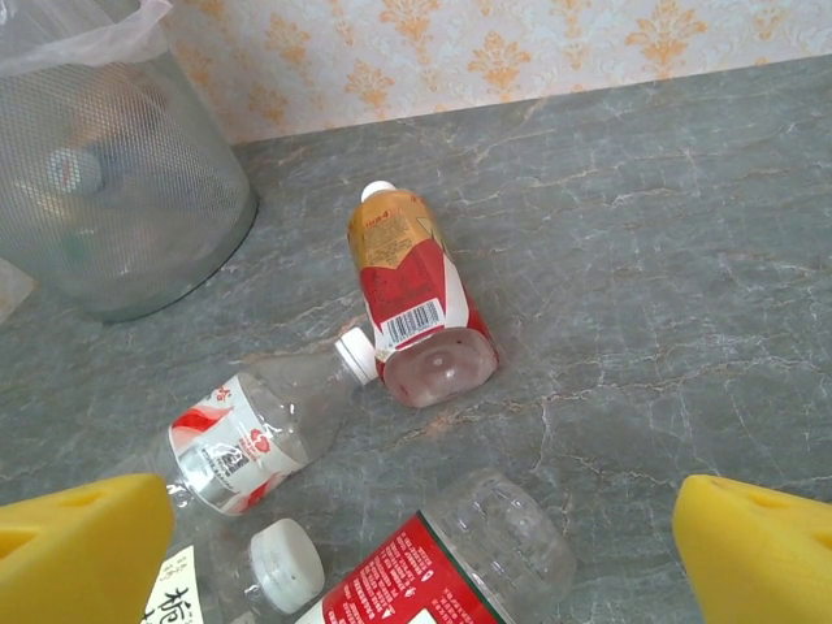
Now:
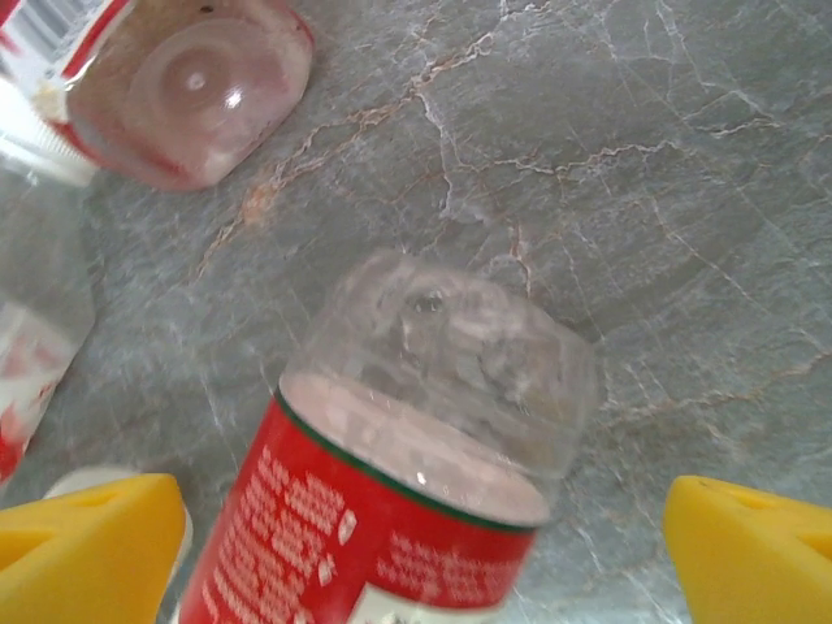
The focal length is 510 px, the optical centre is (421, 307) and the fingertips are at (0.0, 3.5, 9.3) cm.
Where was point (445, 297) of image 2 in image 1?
[510, 495]
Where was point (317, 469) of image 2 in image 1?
[426, 546]
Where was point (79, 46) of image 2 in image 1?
[406, 340]
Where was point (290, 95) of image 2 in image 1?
[477, 381]
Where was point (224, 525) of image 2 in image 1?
[368, 560]
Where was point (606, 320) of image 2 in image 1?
[603, 569]
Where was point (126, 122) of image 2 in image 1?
[403, 369]
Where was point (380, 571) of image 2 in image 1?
[433, 604]
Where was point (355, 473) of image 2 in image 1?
[441, 553]
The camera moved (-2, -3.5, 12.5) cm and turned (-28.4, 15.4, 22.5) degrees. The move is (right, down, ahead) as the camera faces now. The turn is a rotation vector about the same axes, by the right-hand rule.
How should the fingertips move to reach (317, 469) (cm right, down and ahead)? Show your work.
In image 1: (426, 546)
Lens distortion: small
Corrected for the turn = (426, 546) rotated by (28.4, -15.4, -22.5) degrees = (330, 292)
Shift in y = 292 - 469 = -177 px
Pixels from centre = 292 - 307 = -15 px
Depth = (focal length · move down - pixels from centre · move ahead) / shift = (510 · (-3.5) - (-15) · 12.5) / (-177) = (-1785 - (-187.5)) / (-177) = -1597.5 / (-177) = 9.0 cm
Right of the camera = (x - centre x) · depth / focal length = (317 - 421) · 9.0 / 510 = -1.8 cm
Down from the camera = (y - centre y) · depth / focal length = (469 - 307) · 9.0 / 510 = 2.9 cm
Offset = (right, down, depth) - fingertips = (-1.8, 2.9, 9.0) - (0.0, 3.5, 9.3) = (-1.8, -0.6, -0.3) cm
Would closing now pinch that exact spot? yes
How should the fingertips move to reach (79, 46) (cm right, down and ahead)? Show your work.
In image 1: (406, 340)
Lens distortion: small
Corrected for the turn = (406, 340) rotated by (28.4, -15.4, -22.5) degrees = (218, 108)
Shift in x = 218 - 79 = 139 px
Pixels from centre = 218 - 421 = -203 px
Depth = (focal length · move right - pixels from centre · move ahead) / shift = (510 · (-2) - (-203) · 12.5) / 139 = (-1020 - (-2537.5)) / 139 = 1517.5 / 139 = 10.9 cm
Right of the camera ≈ -7.4 cm
Down from the camera ≈ -5.7 cm
Offset = (right, down, depth) - fingertips = (-7.4, -5.7, 10.9) - (0.0, 3.5, 9.3) = (-7.4, -9.2, 1.6) cm
Would closing now pinch that exact spot? no
